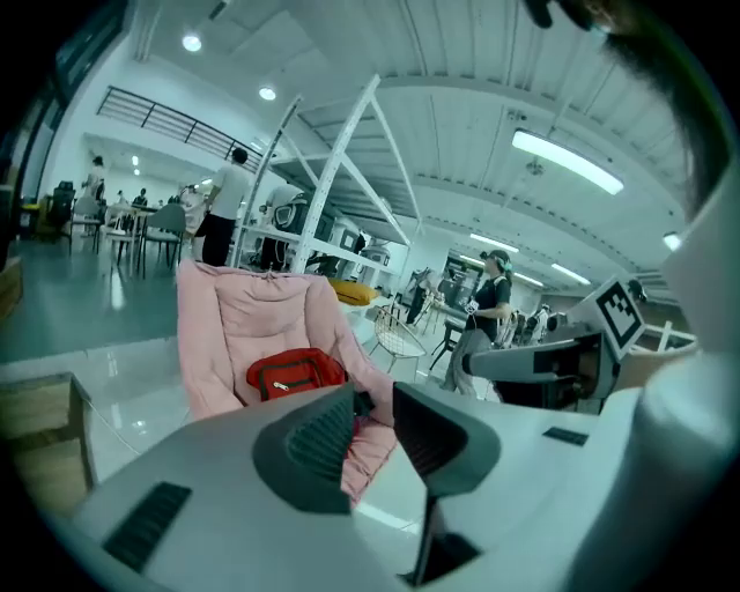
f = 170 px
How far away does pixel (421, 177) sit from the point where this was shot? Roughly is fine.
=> 2.8 m
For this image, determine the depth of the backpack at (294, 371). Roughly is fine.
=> 0.5 m
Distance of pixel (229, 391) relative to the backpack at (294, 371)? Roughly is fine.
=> 0.2 m
